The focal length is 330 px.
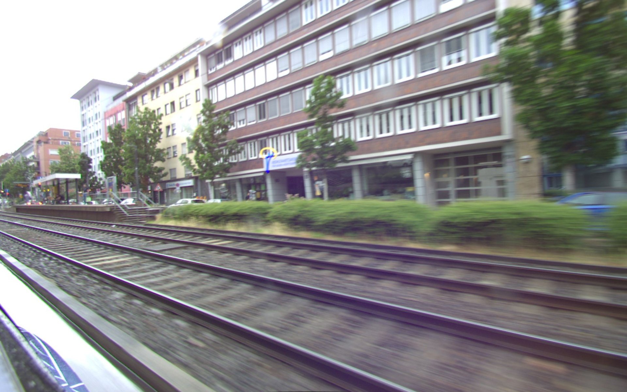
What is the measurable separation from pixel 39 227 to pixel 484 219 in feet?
76.4

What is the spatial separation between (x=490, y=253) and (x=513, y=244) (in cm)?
56

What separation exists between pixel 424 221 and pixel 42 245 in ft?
42.1

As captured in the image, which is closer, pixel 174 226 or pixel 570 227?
pixel 570 227

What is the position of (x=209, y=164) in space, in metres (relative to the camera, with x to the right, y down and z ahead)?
(-8.44, -2.51, 27.84)

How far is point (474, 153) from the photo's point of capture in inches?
778

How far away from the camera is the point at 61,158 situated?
259ft

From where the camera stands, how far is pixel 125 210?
71.2 ft

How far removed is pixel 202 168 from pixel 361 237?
80.6ft

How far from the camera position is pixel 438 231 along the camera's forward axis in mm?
8010

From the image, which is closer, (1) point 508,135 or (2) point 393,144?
(1) point 508,135

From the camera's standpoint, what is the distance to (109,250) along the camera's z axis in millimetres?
10192

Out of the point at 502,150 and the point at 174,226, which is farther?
the point at 502,150

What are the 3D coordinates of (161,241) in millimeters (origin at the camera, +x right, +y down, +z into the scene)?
(-5034, 1542, 11122)

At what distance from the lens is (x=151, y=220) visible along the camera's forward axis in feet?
58.6

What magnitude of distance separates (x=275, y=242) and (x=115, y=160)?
4015 centimetres

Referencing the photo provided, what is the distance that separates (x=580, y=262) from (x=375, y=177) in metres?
23.1

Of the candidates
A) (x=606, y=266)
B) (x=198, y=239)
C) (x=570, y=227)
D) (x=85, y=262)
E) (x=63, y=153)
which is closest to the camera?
(x=606, y=266)

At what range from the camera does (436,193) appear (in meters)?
21.3

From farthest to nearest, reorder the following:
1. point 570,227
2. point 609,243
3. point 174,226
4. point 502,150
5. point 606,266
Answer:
point 502,150
point 174,226
point 609,243
point 570,227
point 606,266

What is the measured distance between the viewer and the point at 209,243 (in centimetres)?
1072

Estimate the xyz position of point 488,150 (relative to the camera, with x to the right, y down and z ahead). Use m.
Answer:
(11.33, -2.72, 20.53)

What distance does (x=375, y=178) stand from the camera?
28.9 meters
